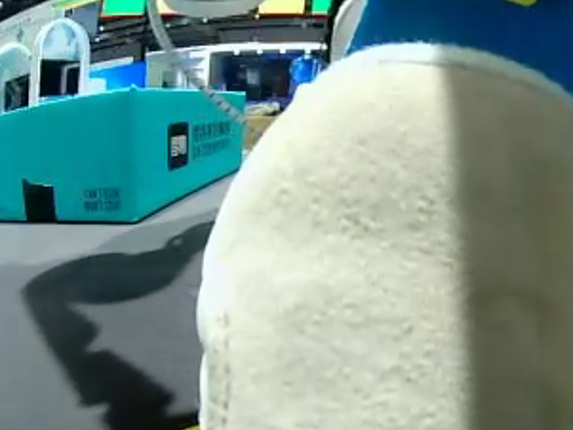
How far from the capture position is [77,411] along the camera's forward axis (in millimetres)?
146

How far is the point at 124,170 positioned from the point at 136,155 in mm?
19

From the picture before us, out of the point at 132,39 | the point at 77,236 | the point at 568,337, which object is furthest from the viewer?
the point at 132,39

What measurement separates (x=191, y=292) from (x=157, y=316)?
0.04 meters

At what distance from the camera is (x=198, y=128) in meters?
0.55

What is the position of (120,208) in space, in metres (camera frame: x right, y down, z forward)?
(-0.181, -0.013, 0.412)

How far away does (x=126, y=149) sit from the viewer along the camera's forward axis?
0.40m

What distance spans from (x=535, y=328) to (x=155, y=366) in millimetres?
180

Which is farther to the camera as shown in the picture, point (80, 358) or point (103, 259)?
point (103, 259)

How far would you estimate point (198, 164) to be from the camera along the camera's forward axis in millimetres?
562

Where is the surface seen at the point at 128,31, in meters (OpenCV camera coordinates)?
(-2.960, -3.233, 6.213)

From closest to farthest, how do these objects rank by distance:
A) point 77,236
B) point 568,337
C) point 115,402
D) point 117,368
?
point 568,337 → point 115,402 → point 117,368 → point 77,236

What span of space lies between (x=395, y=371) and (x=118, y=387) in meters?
0.17

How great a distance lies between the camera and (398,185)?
45 mm

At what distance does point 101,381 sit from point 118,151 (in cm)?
28.3

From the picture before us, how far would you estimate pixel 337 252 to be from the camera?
0.152 feet

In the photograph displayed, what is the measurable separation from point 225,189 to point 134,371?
1.354ft

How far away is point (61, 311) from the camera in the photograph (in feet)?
0.77

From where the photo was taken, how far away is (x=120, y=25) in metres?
6.27

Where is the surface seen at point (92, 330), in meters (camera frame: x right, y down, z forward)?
(-0.119, 0.060, 0.212)

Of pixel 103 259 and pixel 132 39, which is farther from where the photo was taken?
pixel 132 39

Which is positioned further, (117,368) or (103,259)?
(103,259)

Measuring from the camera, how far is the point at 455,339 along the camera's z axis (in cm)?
4.0
